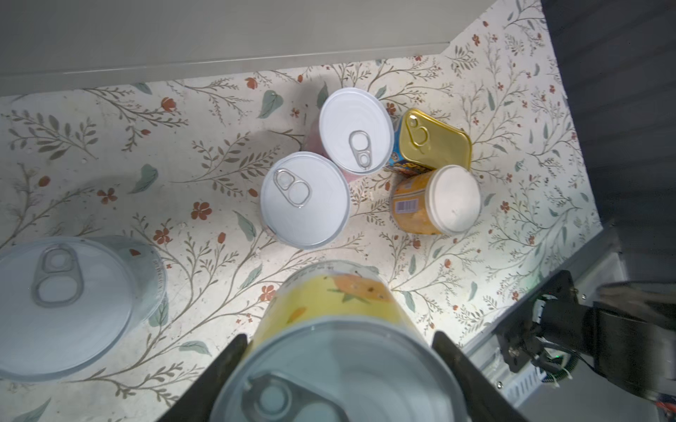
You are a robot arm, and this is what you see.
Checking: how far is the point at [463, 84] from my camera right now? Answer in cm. 35.6
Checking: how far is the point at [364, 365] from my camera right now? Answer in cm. 7.0
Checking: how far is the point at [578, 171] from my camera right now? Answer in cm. 45.5
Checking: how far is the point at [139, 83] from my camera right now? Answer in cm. 20.7
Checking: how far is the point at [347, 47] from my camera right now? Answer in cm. 25.7
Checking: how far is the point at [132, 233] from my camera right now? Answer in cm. 19.8
